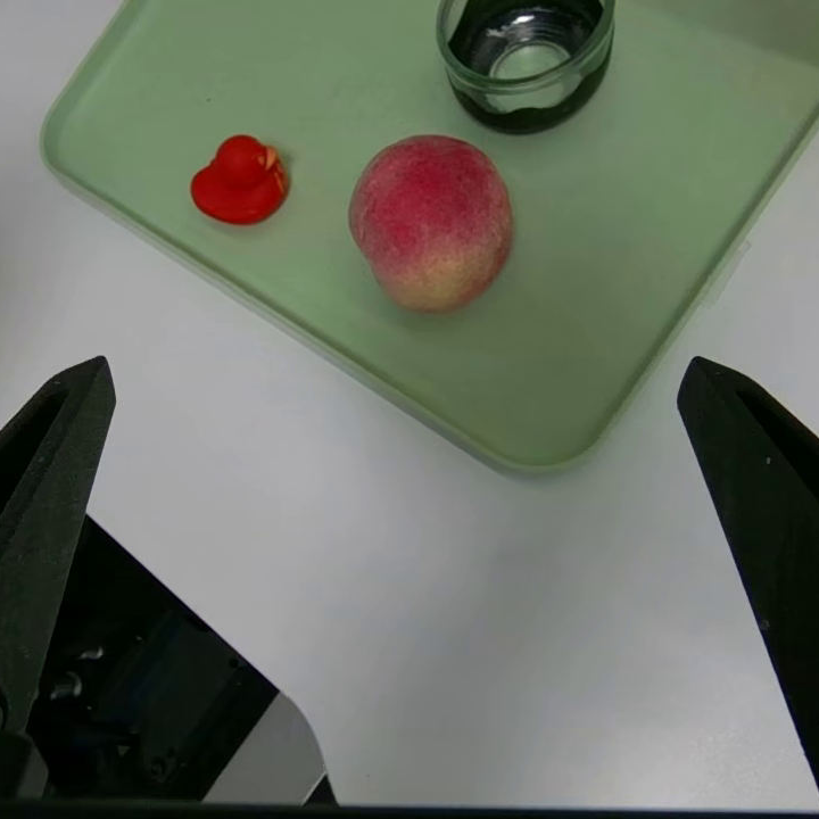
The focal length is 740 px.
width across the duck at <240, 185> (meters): 0.040
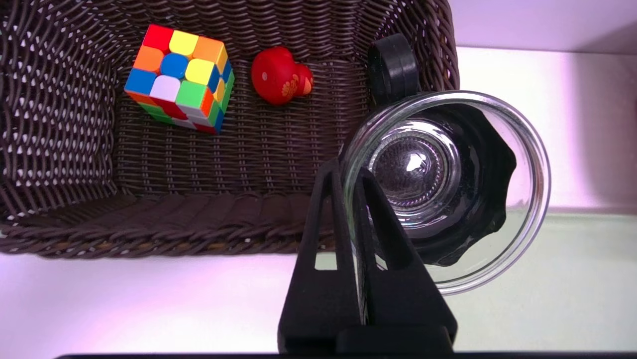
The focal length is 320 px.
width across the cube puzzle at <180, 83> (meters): 0.074
